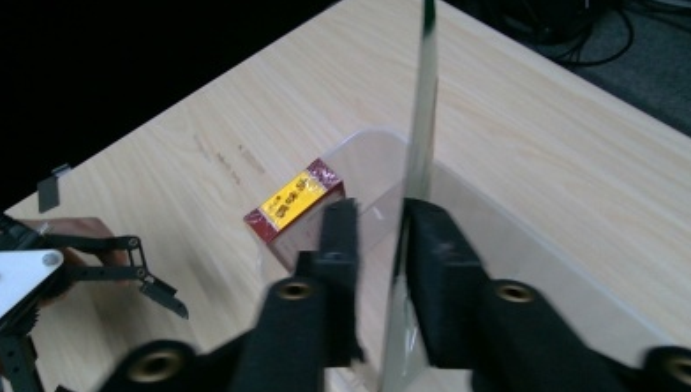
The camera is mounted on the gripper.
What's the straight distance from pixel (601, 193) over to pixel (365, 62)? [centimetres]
about 27.9 cm
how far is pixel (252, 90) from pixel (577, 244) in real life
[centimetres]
about 37.3 cm
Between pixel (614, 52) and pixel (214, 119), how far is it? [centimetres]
about 135.1 cm
